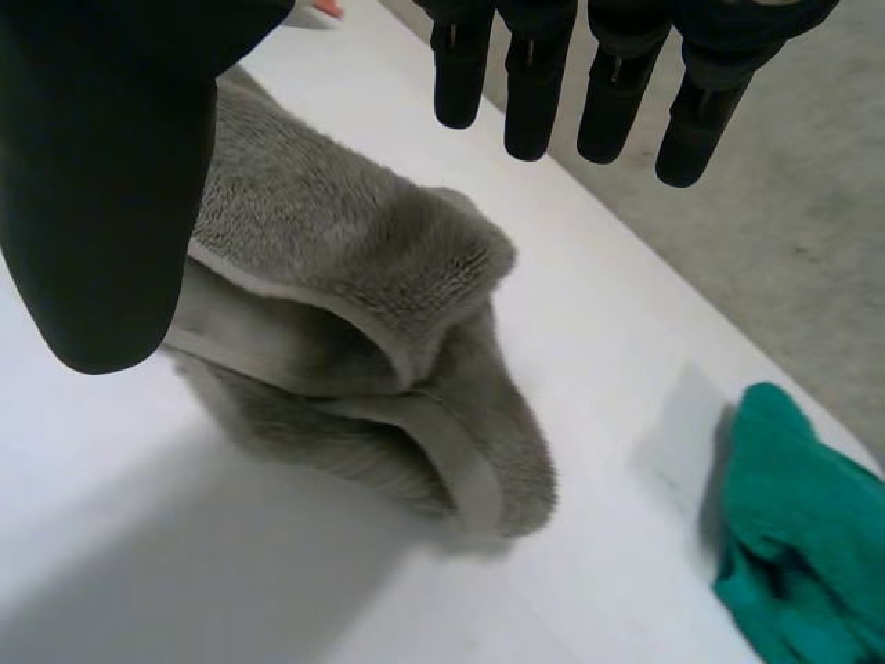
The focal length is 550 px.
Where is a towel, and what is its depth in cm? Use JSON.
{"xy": [333, 328], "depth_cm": 23.5}
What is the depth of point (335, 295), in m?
0.190
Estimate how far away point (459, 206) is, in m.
0.210
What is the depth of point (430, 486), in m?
0.209
